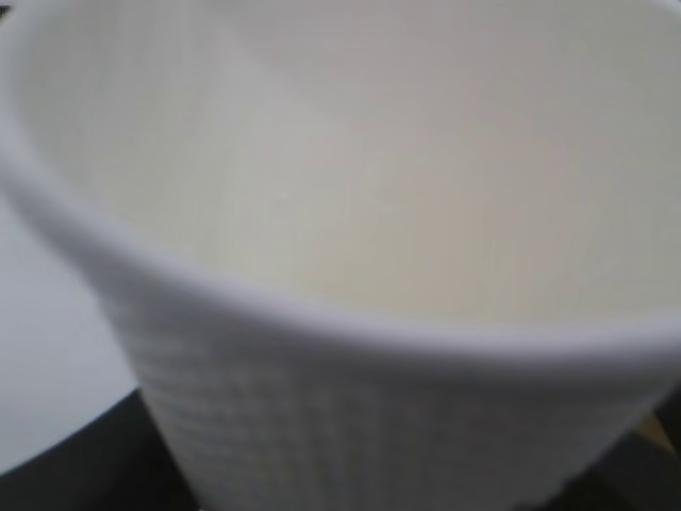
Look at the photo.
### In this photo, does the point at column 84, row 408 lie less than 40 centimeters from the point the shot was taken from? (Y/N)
Y

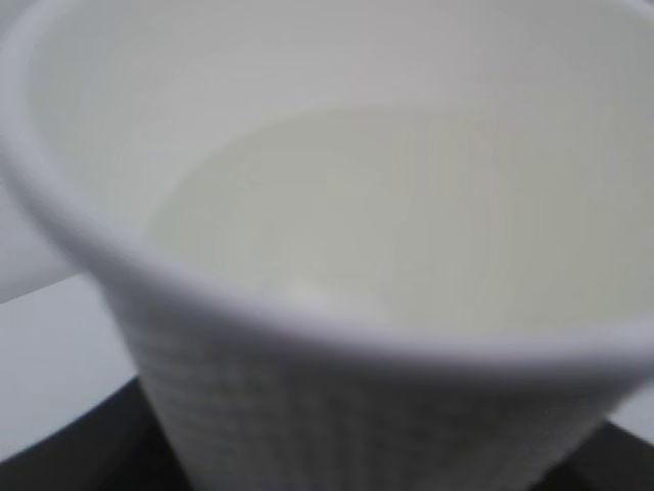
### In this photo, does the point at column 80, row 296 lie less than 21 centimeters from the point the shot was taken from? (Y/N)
N

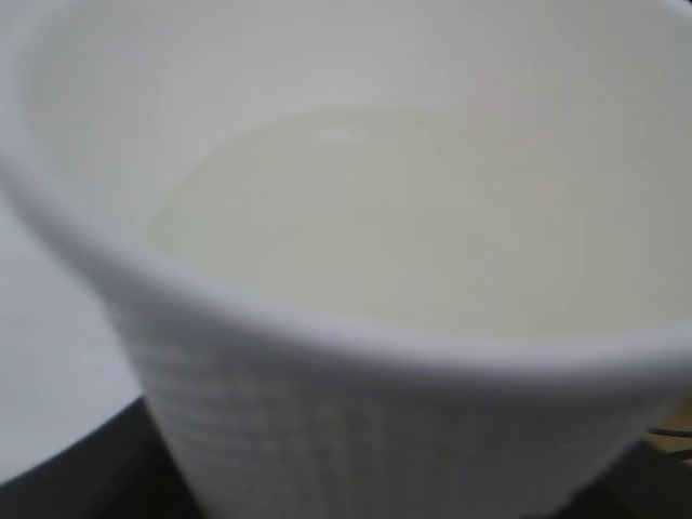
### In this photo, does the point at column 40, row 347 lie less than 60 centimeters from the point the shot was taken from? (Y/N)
Y

